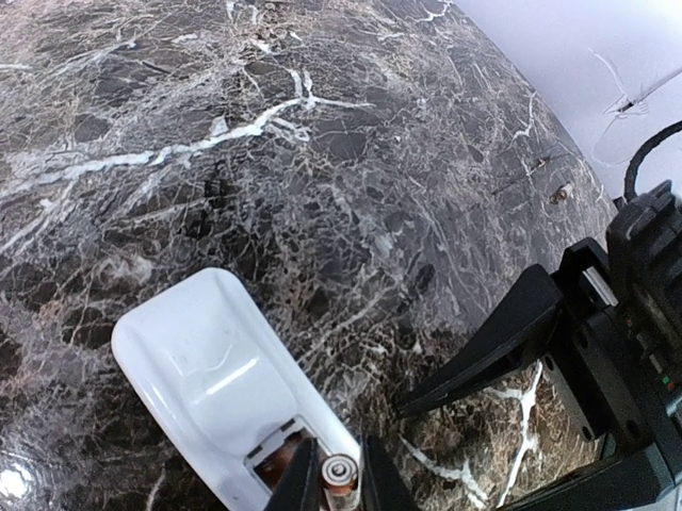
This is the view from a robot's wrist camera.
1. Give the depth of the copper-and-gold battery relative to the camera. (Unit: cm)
8.4 centimeters.
